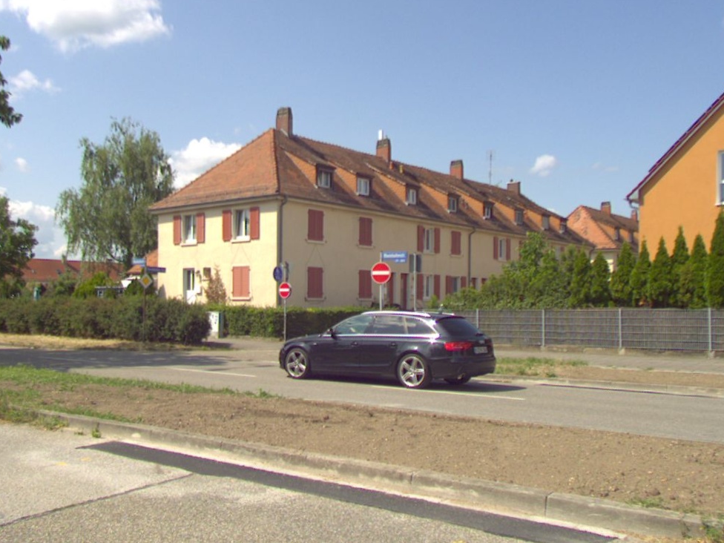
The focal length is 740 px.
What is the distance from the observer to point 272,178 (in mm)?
34639

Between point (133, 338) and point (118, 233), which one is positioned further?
point (118, 233)

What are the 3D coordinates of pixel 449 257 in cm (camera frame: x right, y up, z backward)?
(517, 80, -4609)

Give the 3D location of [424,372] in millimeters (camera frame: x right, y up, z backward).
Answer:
(1089, -1783, -13631)

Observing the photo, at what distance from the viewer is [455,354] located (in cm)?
1328

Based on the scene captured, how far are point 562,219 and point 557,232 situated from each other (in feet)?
4.66

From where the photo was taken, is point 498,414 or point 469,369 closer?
point 498,414

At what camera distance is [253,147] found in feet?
128

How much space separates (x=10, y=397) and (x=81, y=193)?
135 feet

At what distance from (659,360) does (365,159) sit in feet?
93.2

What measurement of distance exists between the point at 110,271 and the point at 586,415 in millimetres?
42840

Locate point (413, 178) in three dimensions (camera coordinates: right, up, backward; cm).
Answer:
(314, 579, -4864)

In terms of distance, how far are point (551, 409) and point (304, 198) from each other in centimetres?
2478

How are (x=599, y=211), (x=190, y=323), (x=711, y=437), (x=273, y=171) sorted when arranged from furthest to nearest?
(x=599, y=211) > (x=273, y=171) > (x=190, y=323) > (x=711, y=437)

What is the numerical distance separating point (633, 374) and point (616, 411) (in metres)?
5.85

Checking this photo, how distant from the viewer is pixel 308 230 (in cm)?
3528

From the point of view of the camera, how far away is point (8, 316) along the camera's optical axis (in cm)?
3302

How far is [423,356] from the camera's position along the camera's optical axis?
44.3 feet

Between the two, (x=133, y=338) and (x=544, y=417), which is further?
(x=133, y=338)

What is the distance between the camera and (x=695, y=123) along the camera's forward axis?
113 feet

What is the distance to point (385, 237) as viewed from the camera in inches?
1596

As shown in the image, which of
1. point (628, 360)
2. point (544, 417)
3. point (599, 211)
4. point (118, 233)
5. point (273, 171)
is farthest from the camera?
point (599, 211)

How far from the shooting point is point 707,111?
1350 inches
